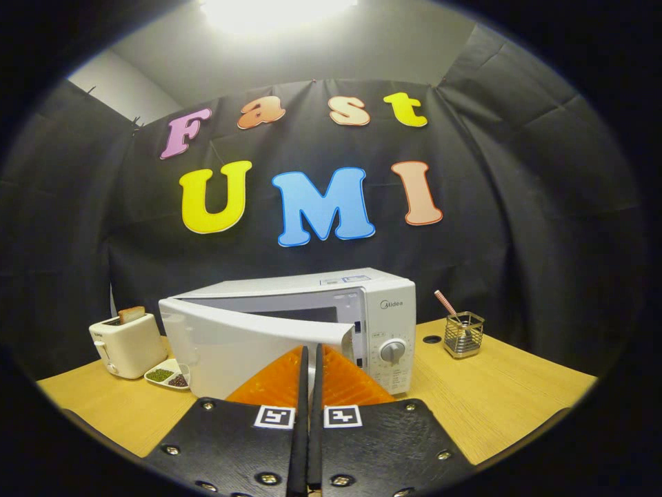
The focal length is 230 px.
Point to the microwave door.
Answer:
[256, 345]

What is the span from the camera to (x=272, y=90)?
829 millimetres

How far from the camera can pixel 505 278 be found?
2.193 ft

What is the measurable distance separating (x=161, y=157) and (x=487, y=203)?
4.758ft

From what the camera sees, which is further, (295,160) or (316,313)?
(295,160)

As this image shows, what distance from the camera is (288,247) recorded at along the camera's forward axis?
2.434 feet

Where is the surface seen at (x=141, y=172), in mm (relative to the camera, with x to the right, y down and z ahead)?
(-898, -440, 739)

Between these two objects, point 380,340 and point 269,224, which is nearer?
point 380,340

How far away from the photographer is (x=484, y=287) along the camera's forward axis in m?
0.698

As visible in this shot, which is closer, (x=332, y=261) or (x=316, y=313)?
(x=316, y=313)

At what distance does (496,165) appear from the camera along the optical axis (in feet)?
2.140

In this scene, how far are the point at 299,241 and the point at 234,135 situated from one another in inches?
24.06

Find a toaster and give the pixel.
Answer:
(127, 342)

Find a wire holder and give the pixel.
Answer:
(464, 334)

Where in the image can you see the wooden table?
(490,393)

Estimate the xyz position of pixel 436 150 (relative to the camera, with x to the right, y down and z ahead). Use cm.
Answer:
(45.0, -47.6, 79.4)

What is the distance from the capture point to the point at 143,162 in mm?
745

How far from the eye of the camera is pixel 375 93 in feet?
2.757

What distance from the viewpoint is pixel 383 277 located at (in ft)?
1.227

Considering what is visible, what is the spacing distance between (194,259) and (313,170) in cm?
57.4

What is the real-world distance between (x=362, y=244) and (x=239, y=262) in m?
0.426
